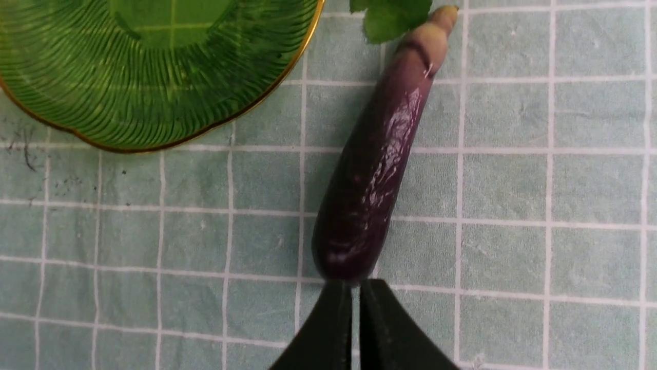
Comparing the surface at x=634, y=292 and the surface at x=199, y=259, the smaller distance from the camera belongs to the surface at x=634, y=292.
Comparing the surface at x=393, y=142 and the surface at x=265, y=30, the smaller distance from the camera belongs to the surface at x=393, y=142.
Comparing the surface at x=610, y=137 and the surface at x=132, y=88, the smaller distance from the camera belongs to the surface at x=610, y=137.
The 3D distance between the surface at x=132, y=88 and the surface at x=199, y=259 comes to 0.124 meters.
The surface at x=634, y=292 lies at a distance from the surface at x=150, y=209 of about 0.293 meters.
